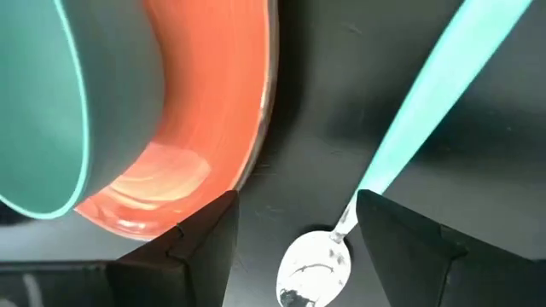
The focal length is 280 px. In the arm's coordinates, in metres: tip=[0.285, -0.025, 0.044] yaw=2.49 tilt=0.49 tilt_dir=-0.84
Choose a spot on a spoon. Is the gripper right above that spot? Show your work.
Spoon: pixel (316, 263)
Going straight down, the gripper lands at: (338, 166)
Error right in the picture: about -0.009 m
Error up in the picture: about -0.065 m
Picture right, in the arm's axes = (cos(yaw), sin(yaw)) = (cos(2.49), sin(2.49)) = (-0.795, 0.606)
Picture up, in the arm's axes = (-sin(yaw), cos(yaw)) = (-0.606, -0.795)
Move = error right * picture right + error up * picture up = -0.009 * (-0.795, 0.606) + (-0.065) * (-0.606, -0.795) = (0.047, 0.046) m
New position = tip + move = (0.285, -0.025) + (0.047, 0.046) = (0.332, 0.021) m
Distance to move = sqrt(0.047^2 + 0.046^2) = 0.066 m
Lined up (within 0.02 m)? 0.066 >= 0.02, so no
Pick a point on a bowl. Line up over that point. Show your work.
Bowl: pixel (82, 86)
Going straight down, the gripper lands at: (338, 166)
Error right in the picture: about -0.077 m
Error up in the picture: about 0.046 m
Picture right, in the arm's axes = (cos(yaw), sin(yaw)) = (cos(2.49), sin(2.49)) = (-0.795, 0.606)
Picture up, in the arm's axes = (-sin(yaw), cos(yaw)) = (-0.606, -0.795)
Move = error right * picture right + error up * picture up = -0.077 * (-0.795, 0.606) + 0.046 * (-0.606, -0.795) = (0.033, -0.083) m
New position = tip + move = (0.285, -0.025) + (0.033, -0.083) = (0.318, -0.108) m
Distance to move = sqrt(0.033^2 + (-0.083)^2) = 0.089 m
Lined up to begin with (within 0.02 m)? 0.089 >= 0.02, so no
